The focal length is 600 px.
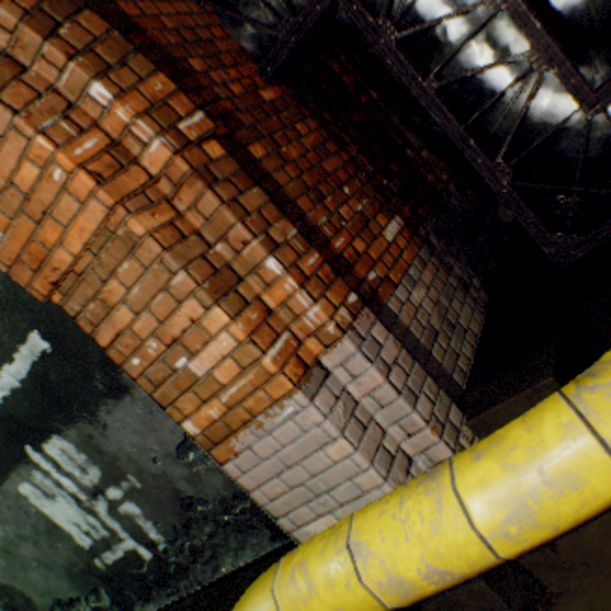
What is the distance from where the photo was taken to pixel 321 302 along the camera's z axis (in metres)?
2.62

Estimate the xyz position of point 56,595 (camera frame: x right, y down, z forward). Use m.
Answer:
(-2.26, 2.66, 5.46)

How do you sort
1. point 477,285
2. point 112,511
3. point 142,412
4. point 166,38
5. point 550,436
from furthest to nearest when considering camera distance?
point 112,511 → point 477,285 → point 142,412 → point 166,38 → point 550,436

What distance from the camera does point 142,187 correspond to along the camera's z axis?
2.46m

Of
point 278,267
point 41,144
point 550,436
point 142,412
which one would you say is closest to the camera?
point 550,436

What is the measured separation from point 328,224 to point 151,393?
1292 millimetres

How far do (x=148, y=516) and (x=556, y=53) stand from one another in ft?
13.1

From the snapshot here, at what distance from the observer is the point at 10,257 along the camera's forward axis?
104 inches

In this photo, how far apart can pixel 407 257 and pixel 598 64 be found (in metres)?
1.47

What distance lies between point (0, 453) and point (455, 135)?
4.03 m

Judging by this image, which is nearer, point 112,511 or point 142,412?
point 142,412

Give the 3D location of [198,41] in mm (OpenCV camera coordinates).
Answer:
(-578, -1447, 3435)

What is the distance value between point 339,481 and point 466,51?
7.84 feet

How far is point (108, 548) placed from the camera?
479cm

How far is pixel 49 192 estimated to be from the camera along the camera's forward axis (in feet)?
7.86

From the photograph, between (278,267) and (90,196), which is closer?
(90,196)

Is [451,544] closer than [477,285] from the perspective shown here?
Yes

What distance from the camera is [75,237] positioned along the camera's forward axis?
2.48 m

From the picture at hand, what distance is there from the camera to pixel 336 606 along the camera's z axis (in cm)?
229

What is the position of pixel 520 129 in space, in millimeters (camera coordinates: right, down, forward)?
(1240, -999, 3399)

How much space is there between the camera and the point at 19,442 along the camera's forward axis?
452cm

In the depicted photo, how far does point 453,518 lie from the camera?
6.58 feet

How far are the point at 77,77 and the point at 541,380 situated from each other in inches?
90.5
